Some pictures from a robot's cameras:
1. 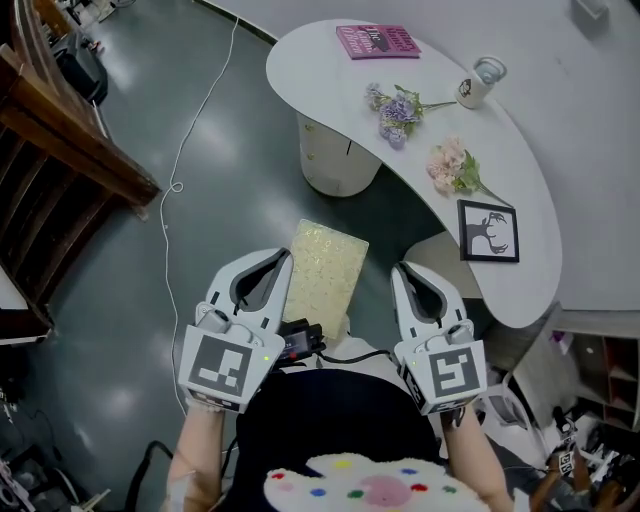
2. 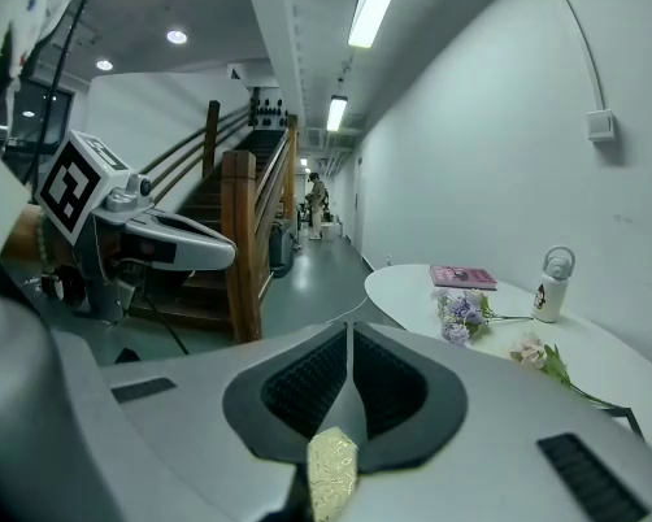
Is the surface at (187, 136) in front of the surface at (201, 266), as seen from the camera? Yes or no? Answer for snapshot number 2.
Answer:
No.
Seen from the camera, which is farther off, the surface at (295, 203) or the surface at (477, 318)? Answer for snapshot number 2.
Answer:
The surface at (295, 203).
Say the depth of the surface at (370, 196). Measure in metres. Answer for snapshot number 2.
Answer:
Approximately 2.71m.
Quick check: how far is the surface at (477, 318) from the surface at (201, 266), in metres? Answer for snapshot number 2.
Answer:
Approximately 0.50m.
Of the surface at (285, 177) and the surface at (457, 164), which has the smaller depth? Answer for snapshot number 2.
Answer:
The surface at (457, 164).
